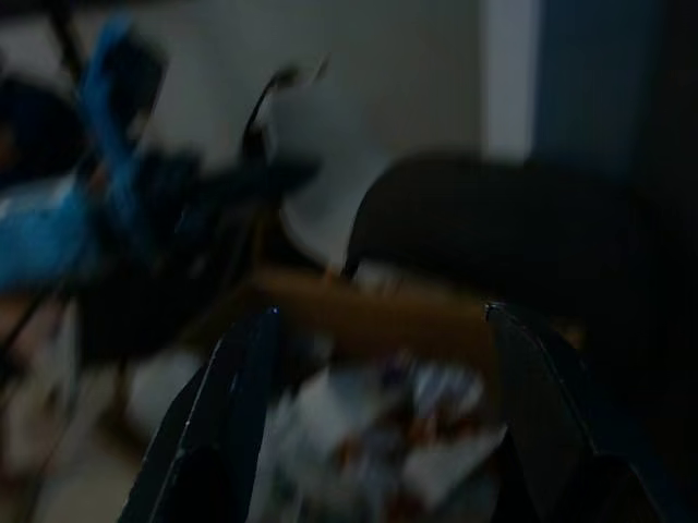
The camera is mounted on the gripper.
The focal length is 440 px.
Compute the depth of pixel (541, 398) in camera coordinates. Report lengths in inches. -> 3.2
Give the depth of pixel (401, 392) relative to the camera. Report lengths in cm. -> 43.9
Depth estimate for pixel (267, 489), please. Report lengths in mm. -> 372
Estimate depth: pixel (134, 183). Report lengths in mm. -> 240
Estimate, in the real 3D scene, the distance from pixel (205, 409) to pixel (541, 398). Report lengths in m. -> 0.059
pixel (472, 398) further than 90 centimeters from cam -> No.
